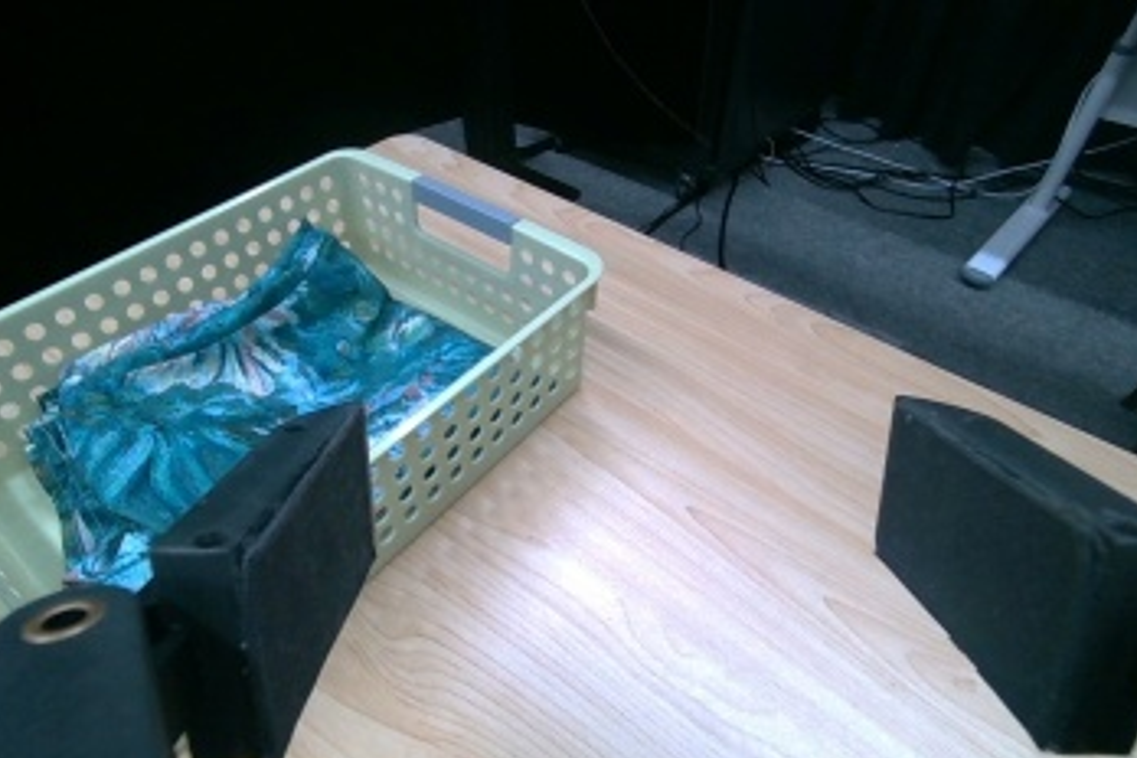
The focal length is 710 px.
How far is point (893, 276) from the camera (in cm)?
155.3
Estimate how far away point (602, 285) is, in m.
0.481
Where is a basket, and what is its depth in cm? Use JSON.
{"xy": [472, 419], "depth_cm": 33.0}
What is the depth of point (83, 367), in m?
0.354
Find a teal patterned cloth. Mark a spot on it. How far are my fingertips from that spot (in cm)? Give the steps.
Where the fingertips would meet: at (617, 433), depth ≈ 11.2 cm
Teal patterned cloth: at (161, 406), depth ≈ 35.3 cm
Ahead = object depth − fingertip depth = 35.3 − 11.2 = 24.1 cm
Right of the fingertips ≈ -20.8 cm
Down from the fingertips ≈ 0.1 cm
Straight-line distance = √(ahead² + right² + down²) = √(24.1² + (-20.8)² + 0.1²) = 31.8 cm
